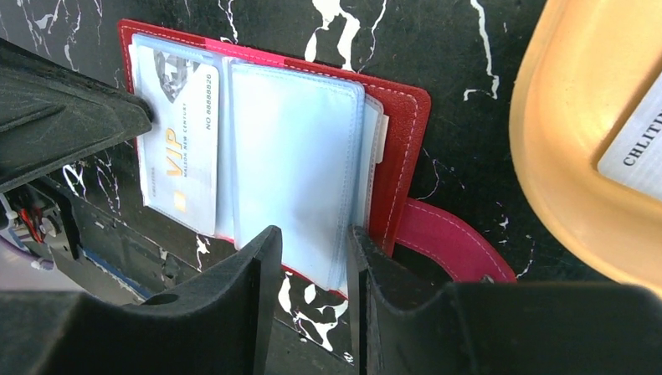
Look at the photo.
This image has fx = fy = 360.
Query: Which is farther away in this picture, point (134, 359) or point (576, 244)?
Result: point (576, 244)
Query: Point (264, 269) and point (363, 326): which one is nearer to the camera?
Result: point (363, 326)
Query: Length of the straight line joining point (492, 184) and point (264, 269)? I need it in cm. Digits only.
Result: 8.0
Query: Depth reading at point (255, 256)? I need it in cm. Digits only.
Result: 10.5
